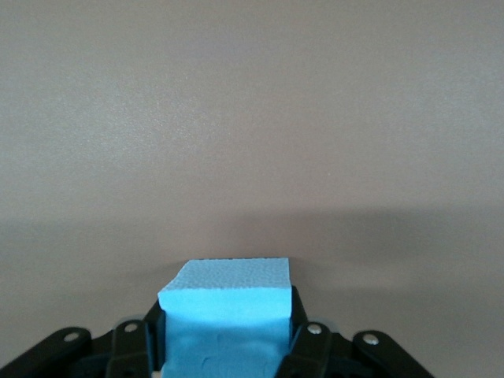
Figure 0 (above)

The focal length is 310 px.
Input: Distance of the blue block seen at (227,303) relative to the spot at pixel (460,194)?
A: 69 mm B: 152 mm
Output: B
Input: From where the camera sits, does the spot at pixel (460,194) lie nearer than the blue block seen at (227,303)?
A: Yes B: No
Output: B
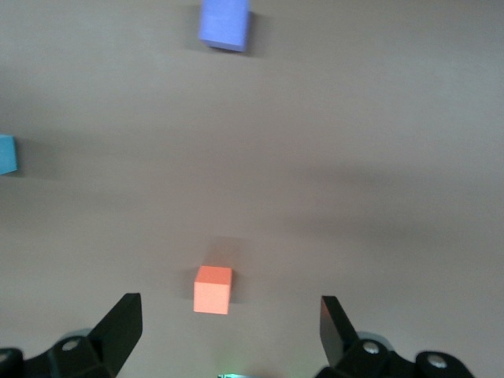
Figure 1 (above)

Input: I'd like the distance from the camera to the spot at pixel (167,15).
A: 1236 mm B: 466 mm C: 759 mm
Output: B
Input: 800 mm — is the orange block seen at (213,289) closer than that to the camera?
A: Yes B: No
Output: A
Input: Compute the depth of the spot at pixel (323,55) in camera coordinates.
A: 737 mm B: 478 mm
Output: B
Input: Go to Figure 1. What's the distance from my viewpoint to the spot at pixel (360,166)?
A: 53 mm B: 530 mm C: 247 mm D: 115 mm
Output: B
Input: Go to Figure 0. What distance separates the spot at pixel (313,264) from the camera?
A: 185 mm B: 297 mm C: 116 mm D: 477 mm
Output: A
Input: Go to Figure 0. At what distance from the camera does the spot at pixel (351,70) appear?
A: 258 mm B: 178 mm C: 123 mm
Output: B
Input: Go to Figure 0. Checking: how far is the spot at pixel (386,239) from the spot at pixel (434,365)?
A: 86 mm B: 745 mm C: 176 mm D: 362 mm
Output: A
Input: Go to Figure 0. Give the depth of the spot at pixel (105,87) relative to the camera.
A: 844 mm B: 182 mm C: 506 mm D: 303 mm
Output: B
